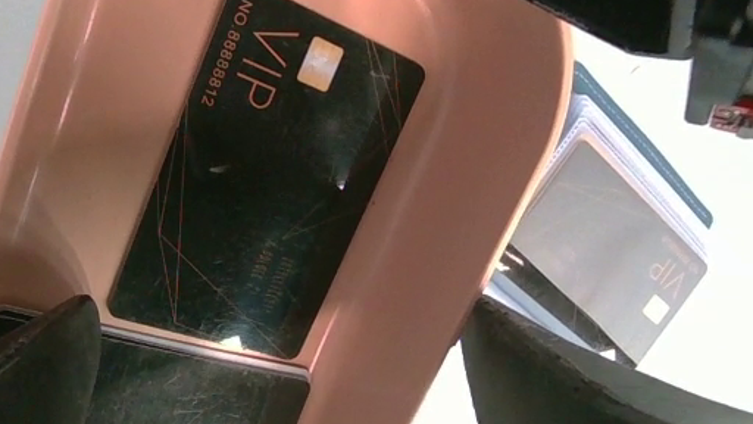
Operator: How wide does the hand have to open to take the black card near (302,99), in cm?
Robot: Somewhere near 5.1 cm.
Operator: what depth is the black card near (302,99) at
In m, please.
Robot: That's 0.149 m.
